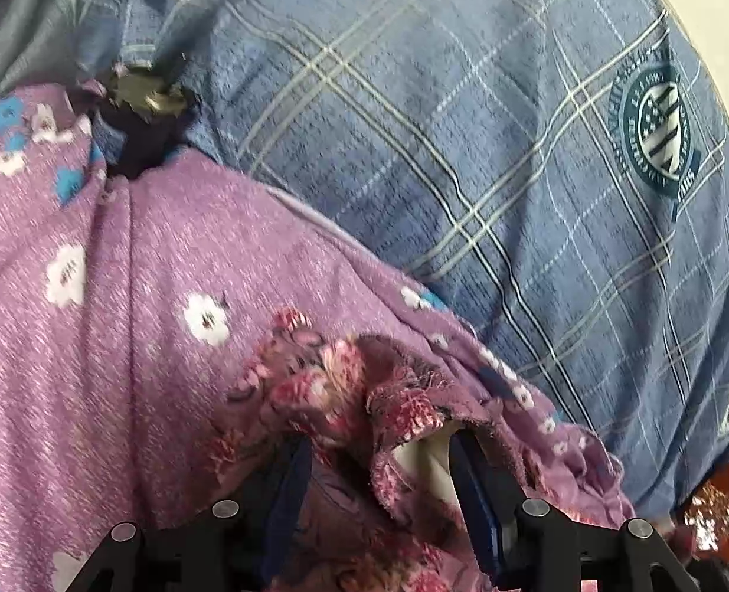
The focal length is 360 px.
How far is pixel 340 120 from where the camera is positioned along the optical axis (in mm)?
193

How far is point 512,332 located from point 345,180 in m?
0.155

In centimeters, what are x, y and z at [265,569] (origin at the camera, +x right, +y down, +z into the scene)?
(-2.0, 5.2, 5.5)

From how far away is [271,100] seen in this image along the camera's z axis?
0.184 m

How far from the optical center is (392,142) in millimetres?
200

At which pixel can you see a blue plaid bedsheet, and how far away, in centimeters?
[434,149], 20.3 centimeters

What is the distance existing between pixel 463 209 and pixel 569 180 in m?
0.081

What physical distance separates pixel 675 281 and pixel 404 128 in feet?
0.865

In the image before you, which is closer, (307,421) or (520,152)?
(307,421)

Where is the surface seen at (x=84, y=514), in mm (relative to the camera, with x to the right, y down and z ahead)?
(-92, 65, 76)

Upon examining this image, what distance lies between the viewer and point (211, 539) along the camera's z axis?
0.057m

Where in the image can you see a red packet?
[723,509]

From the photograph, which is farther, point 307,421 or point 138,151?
point 138,151

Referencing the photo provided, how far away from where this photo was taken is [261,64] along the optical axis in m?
0.174

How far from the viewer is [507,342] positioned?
25.2cm

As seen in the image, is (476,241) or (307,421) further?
(476,241)

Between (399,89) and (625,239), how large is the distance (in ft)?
0.644

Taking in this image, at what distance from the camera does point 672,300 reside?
0.244 m

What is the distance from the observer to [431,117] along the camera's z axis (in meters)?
0.195
